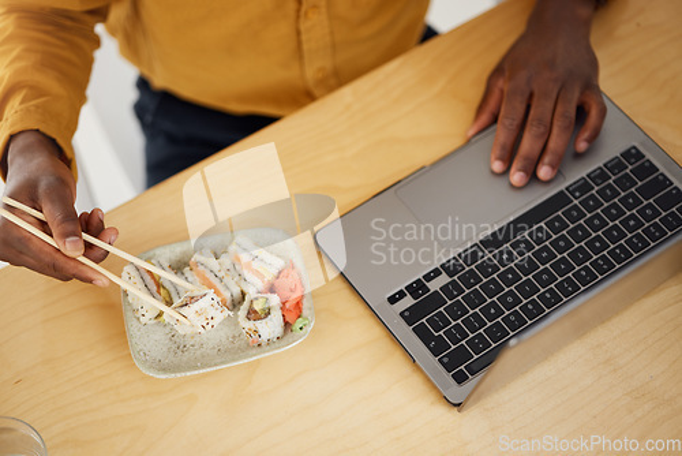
Hey, how wide's the white plate near (220, 339)? I need it in m.

I'd estimate 0.175 metres.

So which is larger, the sushi roll near (198, 311) or else the laptop trackpad?

The laptop trackpad is bigger in reality.

How far from the dark trousers near (188, 130) is the keyboard key near (423, 307)? I need it in m.

Best guess: 0.438 metres.

Estimate the actual length of the keyboard key near (423, 307). I need it in m.

My estimate is 0.040 metres.

what depth is the white plate near (220, 339) at
I need it in m.

That's 0.813 metres.

How distant is the white plate near (220, 339) from the laptop trackpad near (467, 197)? I need it in m.

0.270 metres

